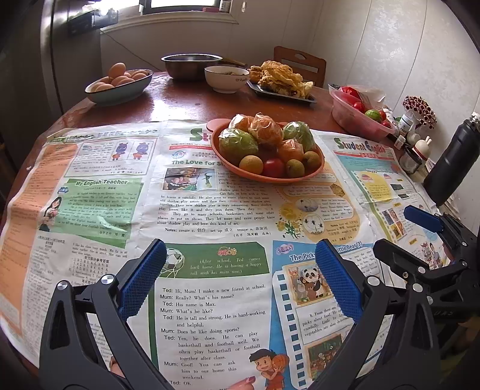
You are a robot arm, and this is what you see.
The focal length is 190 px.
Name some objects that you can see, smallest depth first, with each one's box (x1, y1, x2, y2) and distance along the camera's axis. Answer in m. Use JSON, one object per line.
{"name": "newspaper", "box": [0, 121, 446, 390], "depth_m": 0.135}
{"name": "plastic-wrapped fruit", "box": [219, 128, 258, 166], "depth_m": 0.207}
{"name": "red tomato", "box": [262, 158, 285, 178], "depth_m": 0.209}
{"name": "plastic-wrapped fruit", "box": [249, 113, 284, 148], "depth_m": 0.209}
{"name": "plastic-wrapped fruit", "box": [277, 139, 304, 163], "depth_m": 0.218}
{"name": "plastic-wrapped fruit", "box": [228, 114, 254, 132], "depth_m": 0.232}
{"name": "plastic-wrapped fruit", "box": [284, 121, 315, 152], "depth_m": 0.236}
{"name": "orange fruit bowl", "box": [207, 119, 325, 185], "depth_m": 0.245}
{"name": "white ceramic bowl", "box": [85, 69, 153, 106], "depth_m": 0.304}
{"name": "brown egg", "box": [108, 63, 126, 79], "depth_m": 0.313}
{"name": "pink plastic basket", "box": [330, 89, 394, 142], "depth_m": 0.360}
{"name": "white ceramic bowl", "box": [205, 66, 250, 94], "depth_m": 0.368}
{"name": "red tomato", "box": [353, 102, 366, 113], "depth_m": 0.417}
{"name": "wooden chair", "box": [274, 46, 326, 88], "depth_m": 0.918}

